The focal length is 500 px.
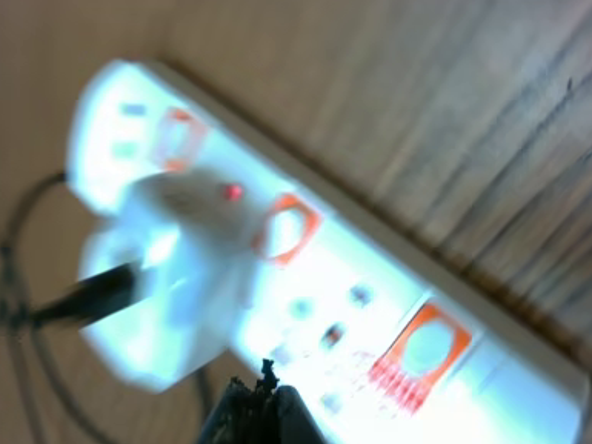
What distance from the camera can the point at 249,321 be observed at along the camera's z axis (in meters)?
0.17

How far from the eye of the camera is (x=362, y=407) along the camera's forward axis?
6.04 inches

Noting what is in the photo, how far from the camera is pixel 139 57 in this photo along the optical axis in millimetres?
211

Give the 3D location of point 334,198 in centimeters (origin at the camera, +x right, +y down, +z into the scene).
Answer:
(1.2, -0.7, 16.0)

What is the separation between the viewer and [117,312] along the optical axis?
0.518 feet

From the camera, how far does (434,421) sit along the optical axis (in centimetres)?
13.9

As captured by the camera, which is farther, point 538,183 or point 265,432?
point 538,183

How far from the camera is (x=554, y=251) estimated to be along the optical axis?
0.450ft

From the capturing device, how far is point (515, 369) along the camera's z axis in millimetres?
131

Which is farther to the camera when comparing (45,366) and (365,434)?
(45,366)

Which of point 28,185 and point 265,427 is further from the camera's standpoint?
point 28,185

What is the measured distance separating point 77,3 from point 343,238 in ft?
0.57

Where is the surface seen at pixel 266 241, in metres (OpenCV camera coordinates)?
(-0.010, 0.006, 0.161)

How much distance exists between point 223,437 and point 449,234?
10.4 cm

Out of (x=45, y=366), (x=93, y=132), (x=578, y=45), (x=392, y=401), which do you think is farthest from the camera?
(x=45, y=366)

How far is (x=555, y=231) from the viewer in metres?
0.14

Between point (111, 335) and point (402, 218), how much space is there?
0.345 ft

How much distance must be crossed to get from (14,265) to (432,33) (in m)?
0.31

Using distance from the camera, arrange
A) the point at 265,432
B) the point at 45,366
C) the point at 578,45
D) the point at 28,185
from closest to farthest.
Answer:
the point at 265,432 → the point at 578,45 → the point at 28,185 → the point at 45,366

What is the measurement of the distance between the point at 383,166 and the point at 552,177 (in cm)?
4.8

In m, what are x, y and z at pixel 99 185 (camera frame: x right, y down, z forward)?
(-0.084, -0.016, 0.208)

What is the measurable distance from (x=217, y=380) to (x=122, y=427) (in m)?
0.11

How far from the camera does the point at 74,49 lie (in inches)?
9.29
